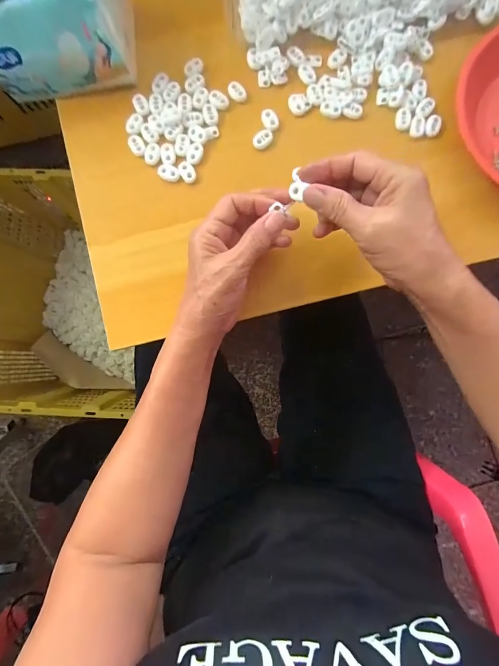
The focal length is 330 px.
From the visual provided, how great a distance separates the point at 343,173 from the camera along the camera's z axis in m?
0.259

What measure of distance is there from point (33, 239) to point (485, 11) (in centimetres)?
84.7

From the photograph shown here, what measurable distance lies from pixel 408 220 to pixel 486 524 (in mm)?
353

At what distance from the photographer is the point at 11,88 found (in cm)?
33.7

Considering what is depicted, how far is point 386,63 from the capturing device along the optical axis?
0.340 m

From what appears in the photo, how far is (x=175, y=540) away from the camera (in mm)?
421

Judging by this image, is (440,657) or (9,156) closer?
(440,657)

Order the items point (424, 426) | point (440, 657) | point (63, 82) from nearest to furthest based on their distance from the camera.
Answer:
point (440, 657) → point (63, 82) → point (424, 426)

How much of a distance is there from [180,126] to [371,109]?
0.203 meters

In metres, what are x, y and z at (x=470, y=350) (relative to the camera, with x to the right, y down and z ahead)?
(0.181, 0.014, 0.268)

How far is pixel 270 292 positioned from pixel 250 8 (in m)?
0.285

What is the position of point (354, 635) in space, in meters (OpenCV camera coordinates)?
(0.068, 0.197, 0.212)

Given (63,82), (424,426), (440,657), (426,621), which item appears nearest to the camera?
(440,657)

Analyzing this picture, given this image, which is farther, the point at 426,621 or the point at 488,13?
the point at 488,13

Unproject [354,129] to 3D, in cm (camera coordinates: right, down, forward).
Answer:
(11.2, -21.6, 34.9)

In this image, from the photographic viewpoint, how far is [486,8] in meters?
0.341

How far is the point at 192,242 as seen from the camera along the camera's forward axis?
0.914 ft

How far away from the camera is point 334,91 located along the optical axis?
34.5cm

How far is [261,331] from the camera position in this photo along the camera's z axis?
2.812 ft

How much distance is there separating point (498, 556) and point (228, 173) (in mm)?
504

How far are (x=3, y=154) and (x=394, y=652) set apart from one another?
3.880 ft

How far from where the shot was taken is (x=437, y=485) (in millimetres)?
423

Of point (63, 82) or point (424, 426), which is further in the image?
point (424, 426)
